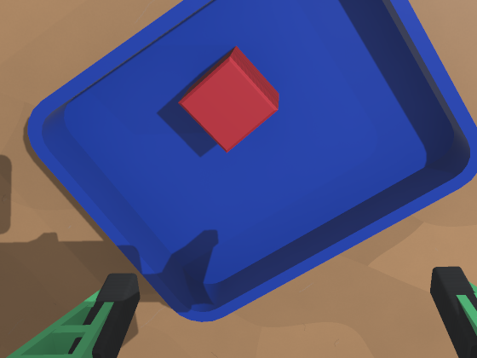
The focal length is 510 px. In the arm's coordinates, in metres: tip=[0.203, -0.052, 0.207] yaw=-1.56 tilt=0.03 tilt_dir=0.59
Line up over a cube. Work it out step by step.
Cube: at (231, 100)
Where the gripper would land: (286, 119)
Error right in the image ≈ -0.022 m
Error up in the image ≈ 0.017 m
Image right, in the arm's axes = (cos(yaw), sin(yaw)) = (cos(-1.56), sin(-1.56)) = (0.011, -1.000)
Image up, in the arm's axes = (-sin(yaw), cos(yaw)) = (1.000, 0.011)
Move = error right * image right + error up * image up = -0.022 * (0.011, -1.000) + 0.017 * (1.000, 0.011) = (0.017, 0.022) m
Goal = tip + move = (0.203, -0.052) + (0.017, 0.022) = (0.220, -0.030) m
Distance to move = sqrt(0.017^2 + 0.022^2) = 0.028 m
Lined up to begin with (within 0.02 m)? 0.028 >= 0.02, so no
